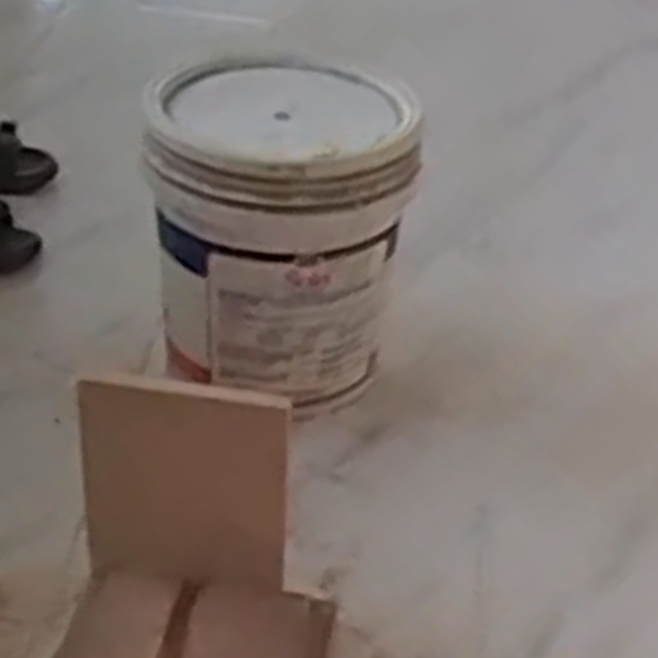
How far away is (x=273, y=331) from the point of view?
1393mm

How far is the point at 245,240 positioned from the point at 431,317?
1.326 ft

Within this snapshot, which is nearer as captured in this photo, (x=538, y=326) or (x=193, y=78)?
(x=193, y=78)

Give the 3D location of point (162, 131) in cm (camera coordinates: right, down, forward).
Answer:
(-17.1, -20.2, 134.3)

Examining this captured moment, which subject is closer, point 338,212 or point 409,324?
point 338,212

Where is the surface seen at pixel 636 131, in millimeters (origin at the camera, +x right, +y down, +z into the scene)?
(509, -325, 2175)

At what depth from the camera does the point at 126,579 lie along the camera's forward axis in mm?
1150

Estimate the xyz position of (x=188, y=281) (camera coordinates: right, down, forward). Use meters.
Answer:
(-0.149, -0.050, 1.373)

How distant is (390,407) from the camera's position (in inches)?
58.95

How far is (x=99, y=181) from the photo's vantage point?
1.807 meters

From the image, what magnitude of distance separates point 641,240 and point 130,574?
1034 mm

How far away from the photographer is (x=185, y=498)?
116.4cm

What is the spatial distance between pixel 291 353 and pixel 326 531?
21.2cm

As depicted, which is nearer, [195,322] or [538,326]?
[195,322]

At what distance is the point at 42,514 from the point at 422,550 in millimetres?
387

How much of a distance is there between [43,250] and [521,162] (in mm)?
779

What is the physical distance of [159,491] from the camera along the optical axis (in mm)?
1152

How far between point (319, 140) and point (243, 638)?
1.834ft

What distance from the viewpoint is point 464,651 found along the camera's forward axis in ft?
3.929

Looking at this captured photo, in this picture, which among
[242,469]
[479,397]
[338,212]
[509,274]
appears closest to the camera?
[242,469]

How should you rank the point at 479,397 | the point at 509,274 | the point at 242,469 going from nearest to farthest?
the point at 242,469 < the point at 479,397 < the point at 509,274

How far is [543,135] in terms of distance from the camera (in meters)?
2.152

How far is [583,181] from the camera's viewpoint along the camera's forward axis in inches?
80.38
